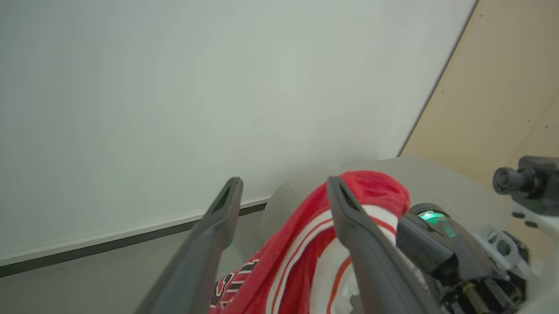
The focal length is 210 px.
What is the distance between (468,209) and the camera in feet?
2.217

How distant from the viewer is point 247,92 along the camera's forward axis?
2.190 ft

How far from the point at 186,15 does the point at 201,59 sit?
0.100 metres

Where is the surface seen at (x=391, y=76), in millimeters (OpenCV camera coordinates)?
(575, -463, 1085)

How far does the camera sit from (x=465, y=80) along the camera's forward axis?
1.228 meters

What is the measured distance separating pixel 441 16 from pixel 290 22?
3.381ft

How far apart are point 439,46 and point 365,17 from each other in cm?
79.0

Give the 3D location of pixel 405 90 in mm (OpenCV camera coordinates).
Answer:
(750, -452, 1247)

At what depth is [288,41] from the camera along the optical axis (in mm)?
666

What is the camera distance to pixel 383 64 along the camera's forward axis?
999 mm

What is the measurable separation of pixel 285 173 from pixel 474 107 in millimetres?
1210

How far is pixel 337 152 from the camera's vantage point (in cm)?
113.8

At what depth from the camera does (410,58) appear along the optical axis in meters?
1.113

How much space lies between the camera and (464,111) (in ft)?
4.106

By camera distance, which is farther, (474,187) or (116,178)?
(474,187)

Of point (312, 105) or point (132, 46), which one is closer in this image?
point (132, 46)

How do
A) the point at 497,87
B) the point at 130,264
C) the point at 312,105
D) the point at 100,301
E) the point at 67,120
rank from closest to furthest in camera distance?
1. the point at 67,120
2. the point at 100,301
3. the point at 130,264
4. the point at 312,105
5. the point at 497,87
